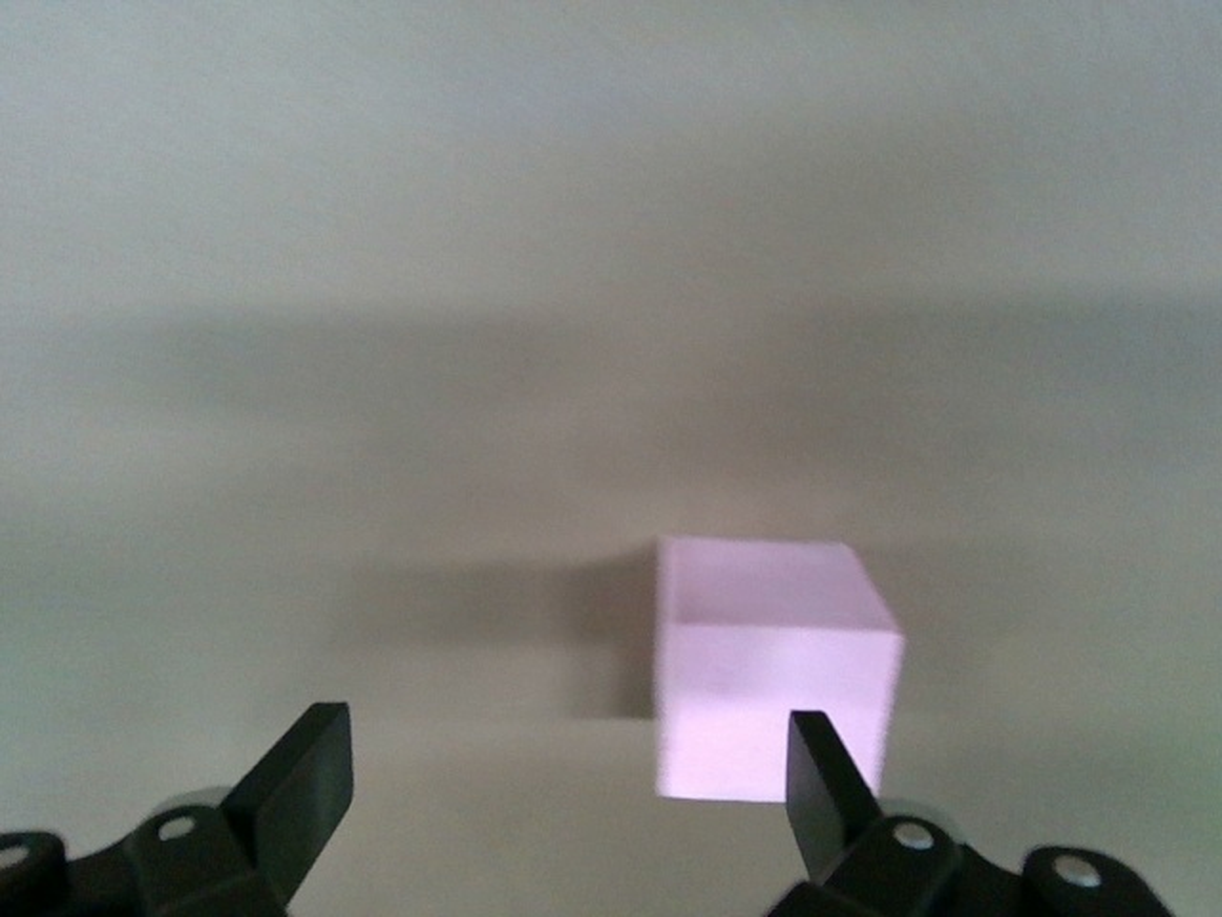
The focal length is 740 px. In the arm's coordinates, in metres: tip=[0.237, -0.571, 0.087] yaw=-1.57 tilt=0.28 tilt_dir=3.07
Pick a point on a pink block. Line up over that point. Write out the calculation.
Pink block: at (774, 661)
Spot straight below the gripper: (591, 546)
Offset right in the image ≈ 0.052 m
Offset up in the image ≈ -0.006 m
Image right, in the arm's axes = (cos(yaw), sin(yaw)) = (cos(-1.57), sin(-1.57)) = (0.001, -1.000)
Image up, in the arm's axes = (-sin(yaw), cos(yaw)) = (1.000, 0.001)
Move = offset right × image right + offset up × image up = 0.052 × (0.001, -1.000) + (-0.006) × (1.000, 0.001) = (-0.006, -0.052) m
Goal = tip + move = (0.237, -0.571) + (-0.006, -0.052) = (0.231, -0.623) m
Length of the move = √((-0.006)² + (-0.052)²) = 0.052 m
Lined up to begin with (within 0.02 m)? 0.052 ≥ 0.02, so no
